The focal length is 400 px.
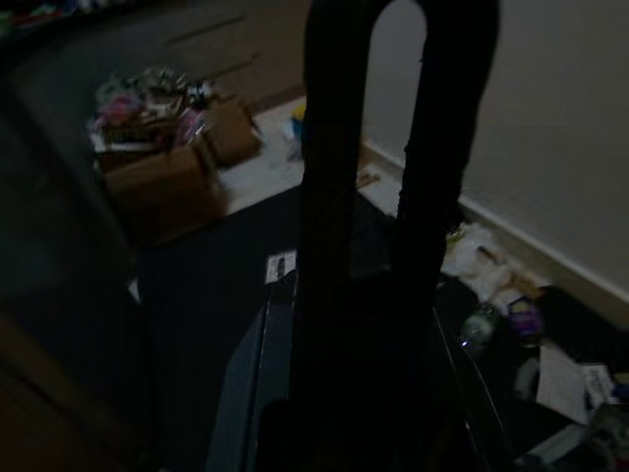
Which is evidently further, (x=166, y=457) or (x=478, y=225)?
(x=478, y=225)

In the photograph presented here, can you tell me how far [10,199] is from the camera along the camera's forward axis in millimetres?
830

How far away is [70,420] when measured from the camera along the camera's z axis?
2.575ft

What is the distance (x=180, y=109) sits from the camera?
1.70m

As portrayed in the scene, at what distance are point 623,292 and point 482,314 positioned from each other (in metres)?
0.31

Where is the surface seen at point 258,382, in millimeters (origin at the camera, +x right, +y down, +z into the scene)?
(-10, 25, 68)

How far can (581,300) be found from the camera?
1.01m

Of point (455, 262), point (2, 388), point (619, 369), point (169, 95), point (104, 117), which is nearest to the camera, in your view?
point (2, 388)

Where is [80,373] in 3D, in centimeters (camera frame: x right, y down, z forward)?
(-48.2, 28.2, 80.6)

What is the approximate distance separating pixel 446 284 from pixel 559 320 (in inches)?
11.65

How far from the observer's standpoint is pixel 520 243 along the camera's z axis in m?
1.13

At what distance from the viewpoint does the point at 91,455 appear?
847 mm

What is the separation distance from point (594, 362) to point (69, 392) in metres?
1.12

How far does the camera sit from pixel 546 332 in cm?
97.2

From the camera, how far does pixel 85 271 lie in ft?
3.36

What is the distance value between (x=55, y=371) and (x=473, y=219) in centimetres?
117.2

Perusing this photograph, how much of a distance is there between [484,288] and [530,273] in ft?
0.47

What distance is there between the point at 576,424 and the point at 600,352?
199 millimetres

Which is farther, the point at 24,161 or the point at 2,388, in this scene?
the point at 24,161

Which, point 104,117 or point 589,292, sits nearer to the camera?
point 589,292

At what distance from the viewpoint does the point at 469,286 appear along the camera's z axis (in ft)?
3.74

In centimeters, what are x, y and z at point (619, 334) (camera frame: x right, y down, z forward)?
(71.9, 23.5, 92.6)

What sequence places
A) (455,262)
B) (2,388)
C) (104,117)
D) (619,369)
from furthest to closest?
(104,117) > (455,262) > (619,369) > (2,388)
